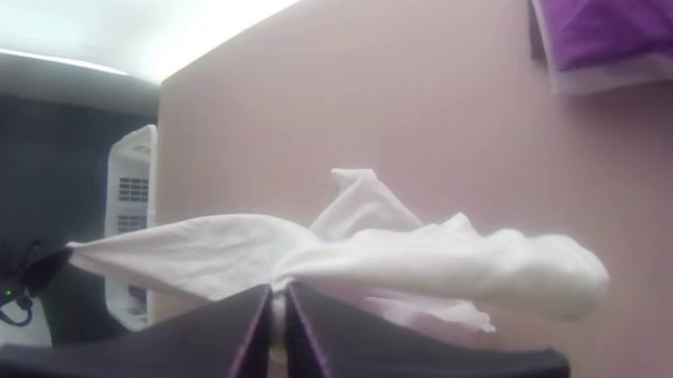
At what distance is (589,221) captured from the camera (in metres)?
0.319

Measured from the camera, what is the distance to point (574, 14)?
0.828ft

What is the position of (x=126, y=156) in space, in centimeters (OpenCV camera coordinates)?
(-67.6, -10.6, 117.7)

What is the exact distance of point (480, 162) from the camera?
39.8 cm

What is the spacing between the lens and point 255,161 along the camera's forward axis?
0.647m

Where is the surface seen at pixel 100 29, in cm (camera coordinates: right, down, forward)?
(-60.1, -42.1, 85.9)

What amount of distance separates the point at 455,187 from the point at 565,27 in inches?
8.07

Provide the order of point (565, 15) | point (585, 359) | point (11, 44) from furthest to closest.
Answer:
point (11, 44) → point (585, 359) → point (565, 15)

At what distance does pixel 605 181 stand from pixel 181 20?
36.08 inches

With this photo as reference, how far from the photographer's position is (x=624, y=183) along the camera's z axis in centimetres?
29.7

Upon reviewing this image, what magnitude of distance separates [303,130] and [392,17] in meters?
0.206

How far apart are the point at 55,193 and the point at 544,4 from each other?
1.851m

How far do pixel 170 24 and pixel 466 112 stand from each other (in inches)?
30.78

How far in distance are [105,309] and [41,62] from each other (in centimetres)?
88.5

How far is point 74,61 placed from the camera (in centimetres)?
104.3

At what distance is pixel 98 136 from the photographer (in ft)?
5.339

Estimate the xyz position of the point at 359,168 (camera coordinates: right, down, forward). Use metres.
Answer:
(0.030, -0.026, 0.505)

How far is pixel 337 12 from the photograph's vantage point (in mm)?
545

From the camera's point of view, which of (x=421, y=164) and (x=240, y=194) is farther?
(x=240, y=194)

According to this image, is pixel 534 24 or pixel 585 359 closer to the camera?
pixel 585 359

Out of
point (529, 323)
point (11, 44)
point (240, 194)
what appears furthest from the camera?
point (11, 44)

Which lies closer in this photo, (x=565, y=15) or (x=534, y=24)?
(x=565, y=15)

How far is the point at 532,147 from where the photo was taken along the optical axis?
0.361 m
